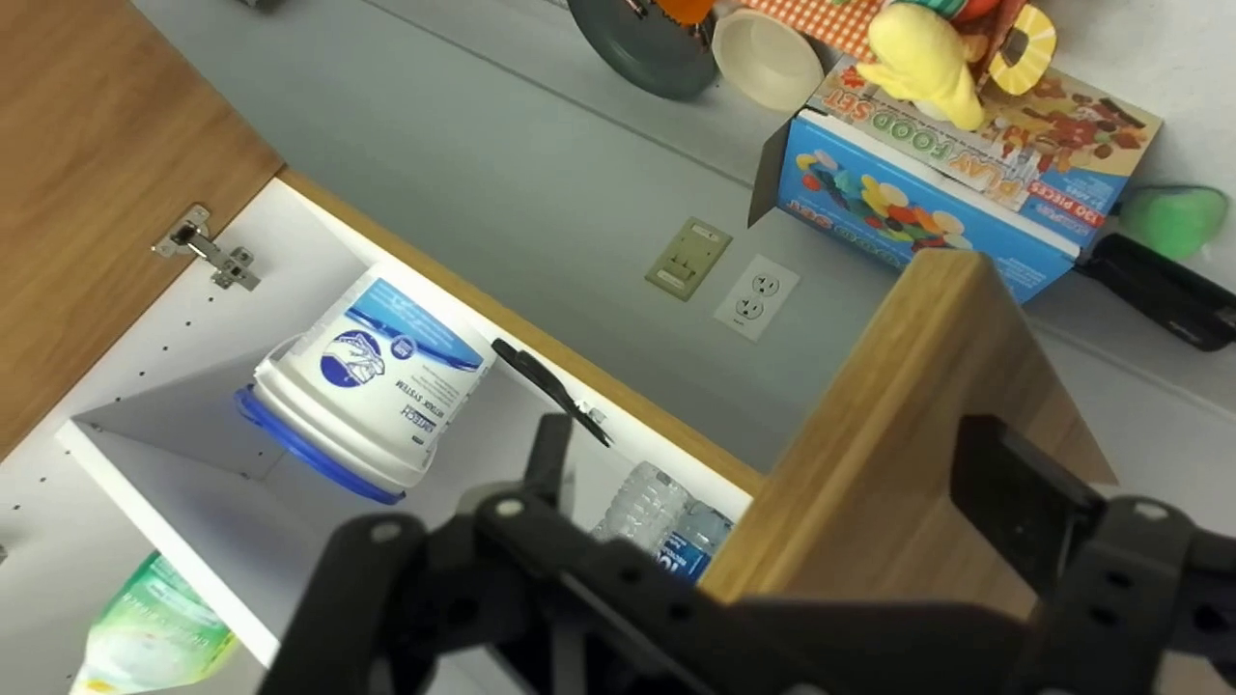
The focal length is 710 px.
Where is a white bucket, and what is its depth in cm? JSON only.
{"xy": [367, 387], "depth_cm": 66.5}
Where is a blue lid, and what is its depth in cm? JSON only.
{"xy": [259, 416], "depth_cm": 65.2}
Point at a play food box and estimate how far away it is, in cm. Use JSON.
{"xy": [1049, 157], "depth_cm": 64.2}
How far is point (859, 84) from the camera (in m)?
0.68
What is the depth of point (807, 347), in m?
0.89
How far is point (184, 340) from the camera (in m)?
0.72
